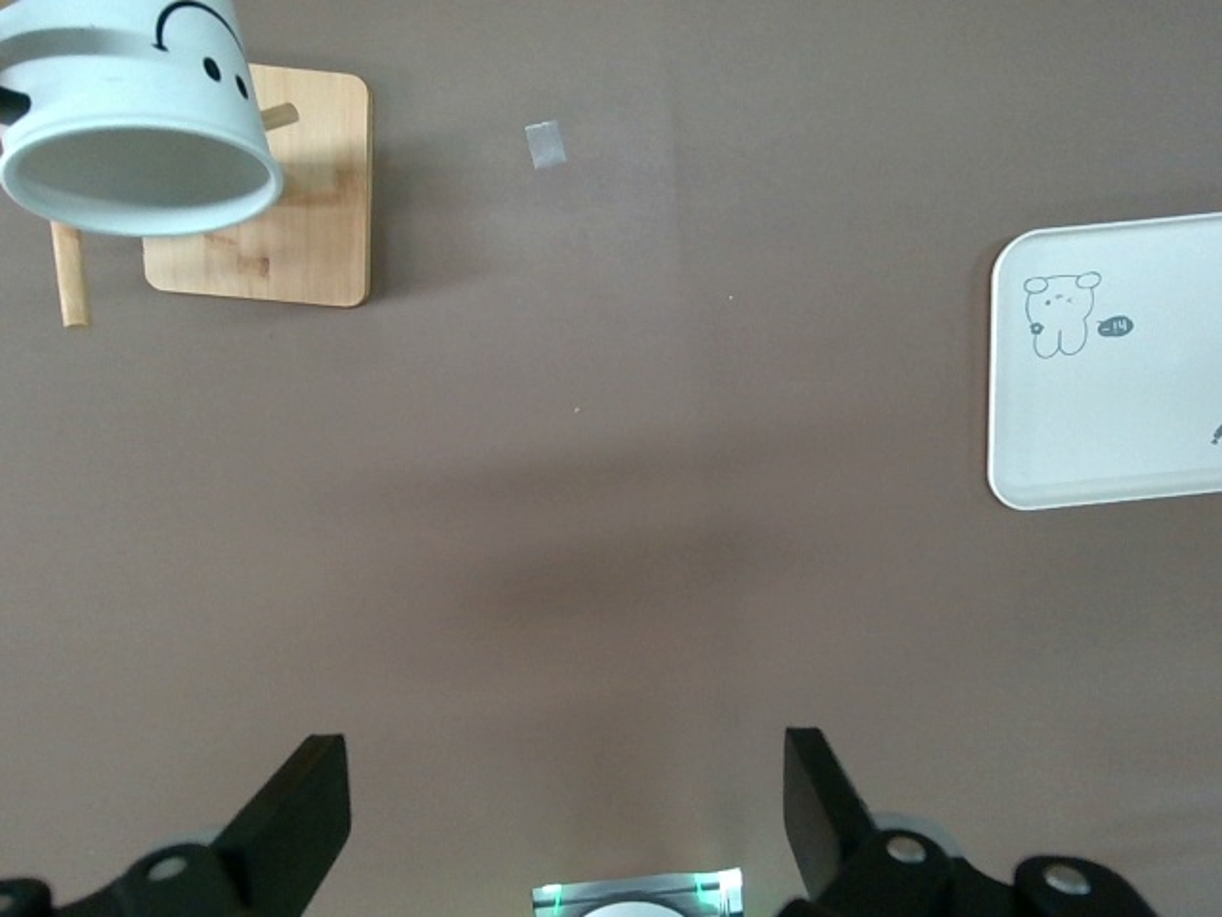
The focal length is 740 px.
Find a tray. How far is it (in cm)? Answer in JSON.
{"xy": [1104, 377], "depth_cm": 58.1}
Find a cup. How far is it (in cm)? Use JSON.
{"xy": [128, 109], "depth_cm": 25.3}
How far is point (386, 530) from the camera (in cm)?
59.6
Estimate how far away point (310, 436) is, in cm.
57.8
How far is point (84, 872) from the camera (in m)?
0.66
